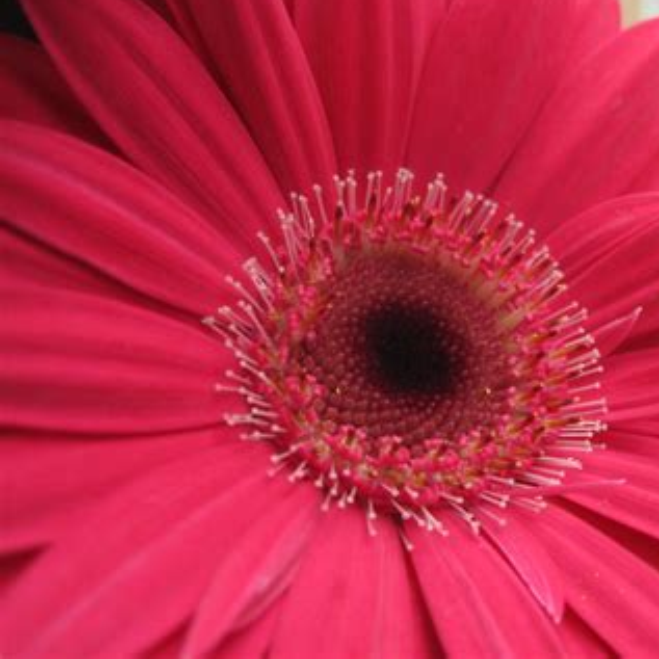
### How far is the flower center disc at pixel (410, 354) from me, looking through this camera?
Somewhere near 5.9 inches.

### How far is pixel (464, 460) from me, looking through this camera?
Somewhere near 5.7 inches.

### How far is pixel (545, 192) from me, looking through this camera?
Somewhere near 5.7 inches.

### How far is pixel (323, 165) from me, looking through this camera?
Somewhere near 5.3 inches.

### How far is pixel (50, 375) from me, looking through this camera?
Somewhere near 4.3 inches.

